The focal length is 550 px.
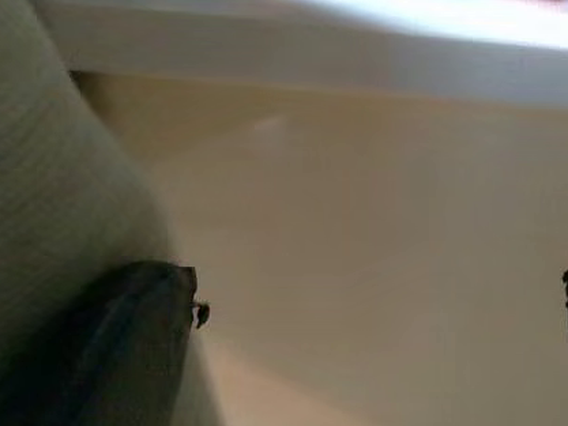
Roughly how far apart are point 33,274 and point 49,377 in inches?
0.77

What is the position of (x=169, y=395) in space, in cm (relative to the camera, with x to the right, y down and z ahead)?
(-1.8, 3.0, 9.0)

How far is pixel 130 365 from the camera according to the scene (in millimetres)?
74

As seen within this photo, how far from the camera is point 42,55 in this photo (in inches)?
3.39

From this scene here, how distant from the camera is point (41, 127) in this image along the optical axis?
82 mm

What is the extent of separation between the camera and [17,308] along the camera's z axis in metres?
0.077

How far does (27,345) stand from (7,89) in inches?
1.36

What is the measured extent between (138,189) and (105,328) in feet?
0.130

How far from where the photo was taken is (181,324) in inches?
3.78

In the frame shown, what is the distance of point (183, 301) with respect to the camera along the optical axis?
9.6cm

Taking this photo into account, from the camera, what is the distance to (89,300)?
0.262 ft

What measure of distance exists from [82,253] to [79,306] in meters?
0.013

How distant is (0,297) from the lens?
7.6 centimetres

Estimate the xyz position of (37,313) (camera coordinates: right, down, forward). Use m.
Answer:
(-0.034, 0.014, 0.080)

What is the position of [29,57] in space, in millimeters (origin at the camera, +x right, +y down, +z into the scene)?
(-36, -22, 82)

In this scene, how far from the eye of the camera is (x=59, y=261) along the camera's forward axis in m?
0.084
